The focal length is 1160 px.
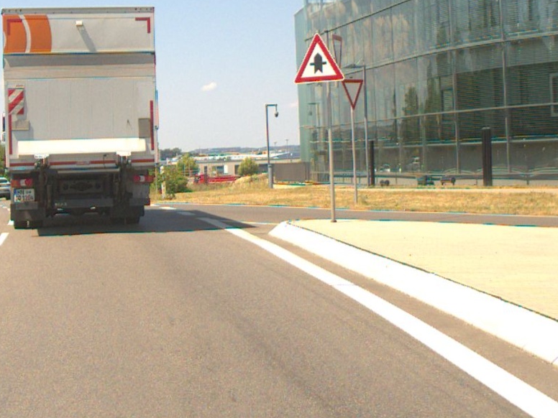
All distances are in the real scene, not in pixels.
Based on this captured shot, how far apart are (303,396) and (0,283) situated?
6.50m

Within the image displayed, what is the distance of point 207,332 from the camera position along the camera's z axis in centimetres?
902

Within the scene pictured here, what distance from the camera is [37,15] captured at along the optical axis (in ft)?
60.1

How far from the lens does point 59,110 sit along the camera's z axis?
18.5 metres

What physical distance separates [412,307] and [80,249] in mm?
7456

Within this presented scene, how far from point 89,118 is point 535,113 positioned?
24140mm

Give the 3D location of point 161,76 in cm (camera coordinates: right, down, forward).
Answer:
(-191, -205, 1879)

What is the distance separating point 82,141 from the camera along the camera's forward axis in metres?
18.5

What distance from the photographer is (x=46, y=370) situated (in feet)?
25.1

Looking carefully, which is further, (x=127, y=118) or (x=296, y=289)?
(x=127, y=118)

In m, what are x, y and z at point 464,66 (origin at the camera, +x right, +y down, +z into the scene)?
(6.74, -4.99, 42.91)

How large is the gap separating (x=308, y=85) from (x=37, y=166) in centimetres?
451

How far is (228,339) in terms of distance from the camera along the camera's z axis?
8615mm

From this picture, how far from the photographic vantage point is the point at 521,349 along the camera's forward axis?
827 cm

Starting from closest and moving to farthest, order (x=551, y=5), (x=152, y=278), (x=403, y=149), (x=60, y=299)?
(x=60, y=299) → (x=152, y=278) → (x=551, y=5) → (x=403, y=149)

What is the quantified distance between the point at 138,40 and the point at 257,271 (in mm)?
6708

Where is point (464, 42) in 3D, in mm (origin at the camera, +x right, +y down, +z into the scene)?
(6797, -5814, 42863)

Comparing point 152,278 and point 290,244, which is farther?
point 290,244

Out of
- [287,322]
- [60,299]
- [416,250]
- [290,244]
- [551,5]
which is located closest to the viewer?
[287,322]

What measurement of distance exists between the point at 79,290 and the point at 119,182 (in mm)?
7114

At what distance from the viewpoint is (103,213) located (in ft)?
70.5

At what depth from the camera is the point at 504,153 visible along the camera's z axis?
4161cm

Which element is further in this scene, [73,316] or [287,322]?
[73,316]
